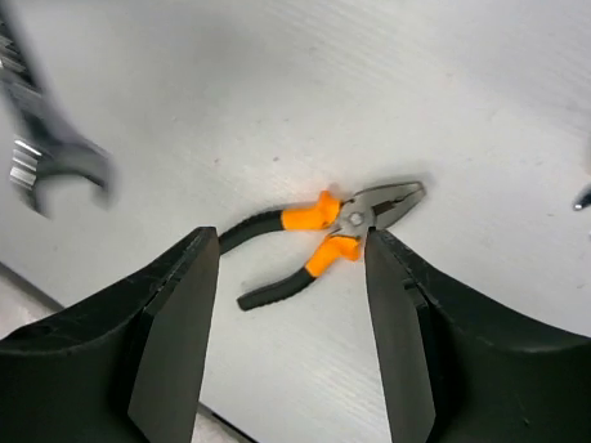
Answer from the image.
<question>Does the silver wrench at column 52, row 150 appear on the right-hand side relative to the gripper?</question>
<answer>no</answer>
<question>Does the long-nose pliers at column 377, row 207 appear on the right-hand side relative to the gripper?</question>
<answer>yes</answer>
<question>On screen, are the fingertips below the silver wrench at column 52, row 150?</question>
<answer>yes</answer>
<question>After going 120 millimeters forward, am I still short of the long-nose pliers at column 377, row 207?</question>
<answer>no</answer>
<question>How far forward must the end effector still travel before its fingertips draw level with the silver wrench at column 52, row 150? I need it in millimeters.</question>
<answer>47 millimeters</answer>
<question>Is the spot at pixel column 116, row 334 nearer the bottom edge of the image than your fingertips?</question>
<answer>yes</answer>
